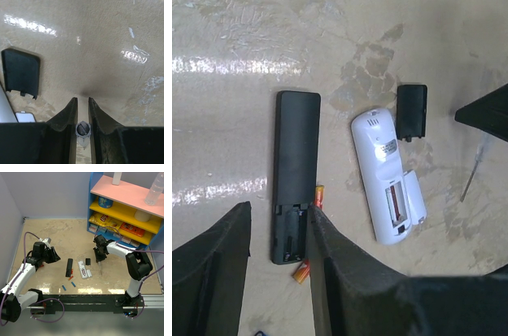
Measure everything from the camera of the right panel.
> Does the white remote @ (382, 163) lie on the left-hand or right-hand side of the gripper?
In this image, the white remote @ (382, 163) sits on the gripper's right.
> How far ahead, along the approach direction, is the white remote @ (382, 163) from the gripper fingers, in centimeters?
Projected onto the approach axis, the distance from the fingertips to the white remote @ (382, 163) comes to 11.5 cm.
